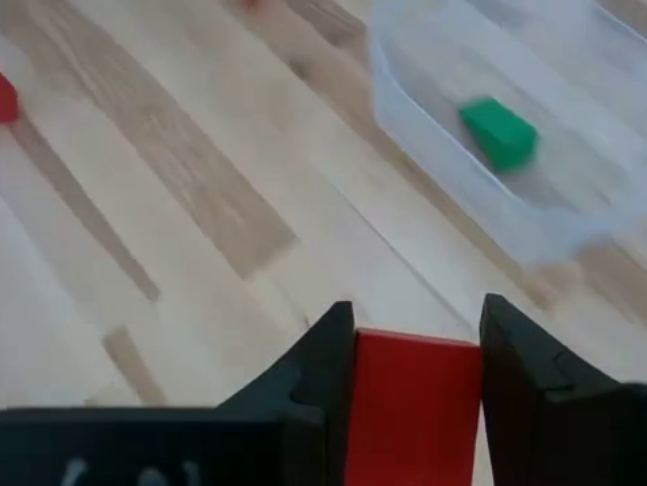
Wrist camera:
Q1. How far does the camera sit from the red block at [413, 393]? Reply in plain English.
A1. The photo places the red block at [413, 393] at a depth of 3.5 inches.

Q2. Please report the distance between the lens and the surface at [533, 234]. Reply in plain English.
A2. The depth of the surface at [533, 234] is 11.8 inches.

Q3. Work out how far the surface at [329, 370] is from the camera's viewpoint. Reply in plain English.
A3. The z-distance from the camera to the surface at [329, 370] is 2.7 inches.

